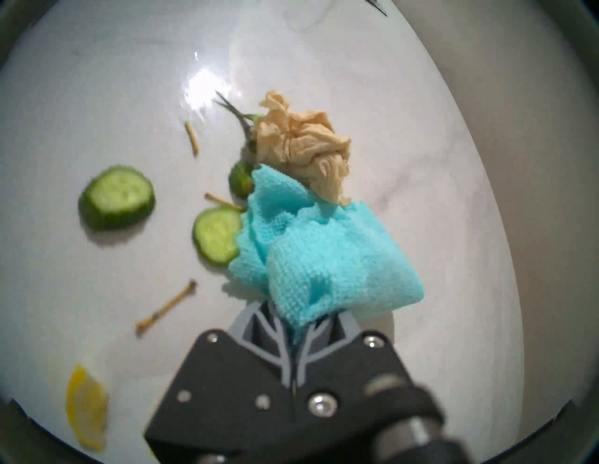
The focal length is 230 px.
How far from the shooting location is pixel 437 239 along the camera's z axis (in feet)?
0.771

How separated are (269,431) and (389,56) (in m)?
0.480

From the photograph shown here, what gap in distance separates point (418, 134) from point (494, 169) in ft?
1.862

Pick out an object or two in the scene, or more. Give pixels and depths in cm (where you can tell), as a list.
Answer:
- cucumber slice (216, 235): 10.1 cm
- cloth (324, 259): 9.0 cm
- yellow peel (85, 409)
- counter (81, 98)
- beige paper wad (305, 141): 11.1 cm

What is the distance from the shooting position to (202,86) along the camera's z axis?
4.84 inches

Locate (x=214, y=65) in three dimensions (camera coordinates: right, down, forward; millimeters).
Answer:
(-52, -104, 132)

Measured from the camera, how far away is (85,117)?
0.083 m

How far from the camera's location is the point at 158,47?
0.369 ft

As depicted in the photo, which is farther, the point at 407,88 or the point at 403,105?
the point at 407,88

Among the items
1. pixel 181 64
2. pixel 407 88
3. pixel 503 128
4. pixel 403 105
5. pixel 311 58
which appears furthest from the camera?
pixel 503 128

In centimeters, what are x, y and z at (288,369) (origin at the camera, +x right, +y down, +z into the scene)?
(-0.2, 4.1, 6.2)

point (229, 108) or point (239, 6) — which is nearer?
point (229, 108)

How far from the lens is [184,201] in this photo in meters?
0.101

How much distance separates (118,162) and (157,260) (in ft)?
0.152

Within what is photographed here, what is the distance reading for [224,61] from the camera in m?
0.137

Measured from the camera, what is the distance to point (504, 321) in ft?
1.082

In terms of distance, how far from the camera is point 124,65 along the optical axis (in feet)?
0.323

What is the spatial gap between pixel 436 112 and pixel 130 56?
0.472 m
